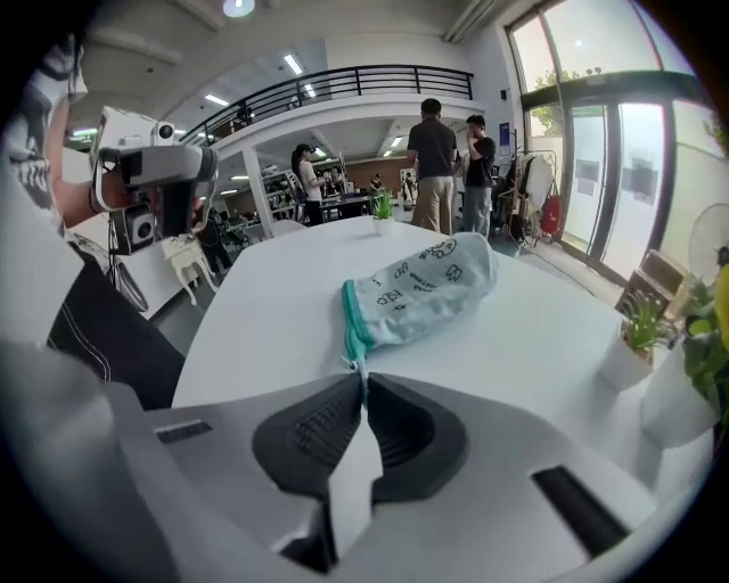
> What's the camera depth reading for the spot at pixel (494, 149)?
Around 131.1 centimetres.
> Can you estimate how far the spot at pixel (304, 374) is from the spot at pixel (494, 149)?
Roughly 250.9 centimetres.
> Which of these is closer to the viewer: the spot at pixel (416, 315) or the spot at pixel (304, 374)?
The spot at pixel (304, 374) is nearer.
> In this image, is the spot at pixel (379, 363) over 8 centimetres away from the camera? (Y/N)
Y.
